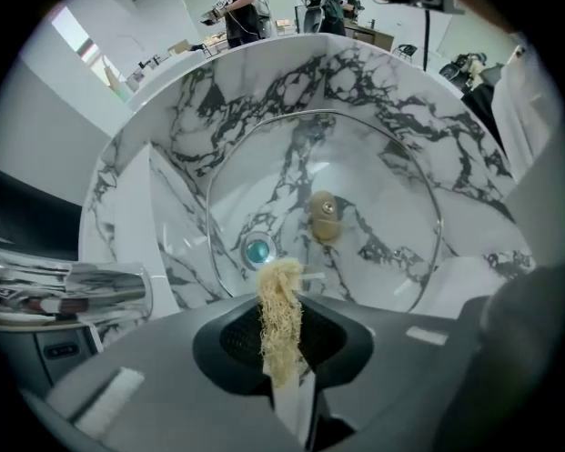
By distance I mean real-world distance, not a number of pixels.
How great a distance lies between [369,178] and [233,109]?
256mm

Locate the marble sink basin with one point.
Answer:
(221, 95)

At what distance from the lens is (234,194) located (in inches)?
9.26

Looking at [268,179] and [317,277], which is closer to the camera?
[317,277]

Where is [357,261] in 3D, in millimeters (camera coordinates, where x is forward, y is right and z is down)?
(183, 109, 52)

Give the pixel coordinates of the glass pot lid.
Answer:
(377,200)

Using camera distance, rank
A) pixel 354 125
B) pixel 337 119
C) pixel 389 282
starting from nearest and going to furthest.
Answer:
1. pixel 389 282
2. pixel 354 125
3. pixel 337 119

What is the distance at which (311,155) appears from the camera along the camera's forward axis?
0.23m

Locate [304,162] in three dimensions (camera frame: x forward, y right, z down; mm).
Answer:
(230, 39, -114)

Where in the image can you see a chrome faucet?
[79,287]

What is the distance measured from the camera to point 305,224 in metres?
0.21

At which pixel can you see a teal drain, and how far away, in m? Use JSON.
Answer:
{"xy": [258, 250], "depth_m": 0.207}

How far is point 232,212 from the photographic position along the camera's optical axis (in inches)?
8.98

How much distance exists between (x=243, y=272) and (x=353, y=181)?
0.23 metres

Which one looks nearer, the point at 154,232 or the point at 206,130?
the point at 154,232

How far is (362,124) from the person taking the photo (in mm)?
195

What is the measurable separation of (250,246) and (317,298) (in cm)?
14.2

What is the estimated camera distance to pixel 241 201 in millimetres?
230

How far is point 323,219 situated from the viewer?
184mm

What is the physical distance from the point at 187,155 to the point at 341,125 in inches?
12.13

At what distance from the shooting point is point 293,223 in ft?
0.69
